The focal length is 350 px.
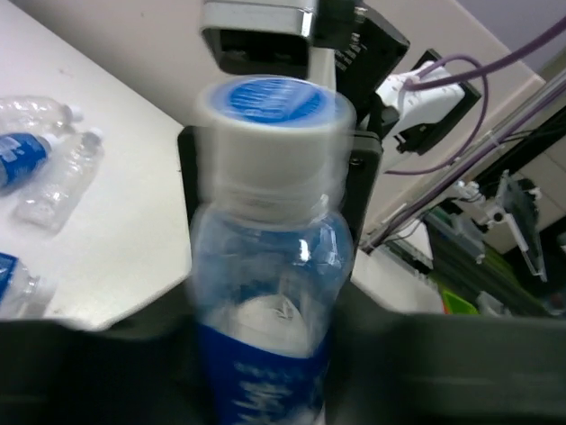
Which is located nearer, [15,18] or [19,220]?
[19,220]

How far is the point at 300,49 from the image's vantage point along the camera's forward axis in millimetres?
145

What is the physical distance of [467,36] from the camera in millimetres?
714

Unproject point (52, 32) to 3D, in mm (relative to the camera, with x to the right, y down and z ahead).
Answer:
(-519, -405, 796)

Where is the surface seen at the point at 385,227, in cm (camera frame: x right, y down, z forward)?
(28.3, 4.1, 96.8)

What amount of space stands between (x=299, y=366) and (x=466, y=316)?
5.5cm

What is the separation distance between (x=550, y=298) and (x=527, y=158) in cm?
154.9

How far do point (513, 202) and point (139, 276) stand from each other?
2.792 ft

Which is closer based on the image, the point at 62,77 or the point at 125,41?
the point at 62,77

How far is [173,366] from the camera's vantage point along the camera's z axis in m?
0.065

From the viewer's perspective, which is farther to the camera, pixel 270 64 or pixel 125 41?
pixel 125 41

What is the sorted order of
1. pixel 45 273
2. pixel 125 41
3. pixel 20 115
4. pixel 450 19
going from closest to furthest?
pixel 45 273
pixel 20 115
pixel 450 19
pixel 125 41

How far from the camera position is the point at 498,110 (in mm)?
775

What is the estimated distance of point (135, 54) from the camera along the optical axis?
0.856 metres

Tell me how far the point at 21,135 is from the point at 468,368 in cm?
63.6

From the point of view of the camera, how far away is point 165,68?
2.831ft

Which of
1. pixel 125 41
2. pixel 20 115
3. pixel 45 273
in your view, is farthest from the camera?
pixel 125 41

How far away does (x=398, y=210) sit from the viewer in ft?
3.089

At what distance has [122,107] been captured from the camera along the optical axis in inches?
30.06

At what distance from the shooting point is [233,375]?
8.3 cm

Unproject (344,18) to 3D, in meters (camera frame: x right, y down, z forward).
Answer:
(0.025, -0.080, 0.145)

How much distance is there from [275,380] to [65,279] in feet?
1.579

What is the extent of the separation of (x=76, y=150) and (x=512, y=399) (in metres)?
0.695
